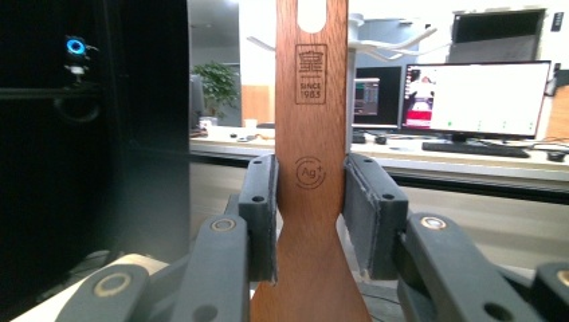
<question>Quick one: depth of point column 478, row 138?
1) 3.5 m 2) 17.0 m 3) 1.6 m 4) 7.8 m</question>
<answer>3</answer>
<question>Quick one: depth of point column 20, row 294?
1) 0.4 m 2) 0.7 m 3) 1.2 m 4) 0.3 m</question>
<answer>3</answer>
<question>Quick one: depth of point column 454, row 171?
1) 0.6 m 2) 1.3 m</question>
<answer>2</answer>
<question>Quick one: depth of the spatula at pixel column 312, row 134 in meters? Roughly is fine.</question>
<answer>0.1 m</answer>
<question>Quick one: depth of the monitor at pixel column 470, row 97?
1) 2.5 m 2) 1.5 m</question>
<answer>2</answer>
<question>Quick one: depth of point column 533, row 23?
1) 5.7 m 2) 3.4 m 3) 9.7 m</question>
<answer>2</answer>
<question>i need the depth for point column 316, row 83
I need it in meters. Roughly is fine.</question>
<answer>0.1 m</answer>
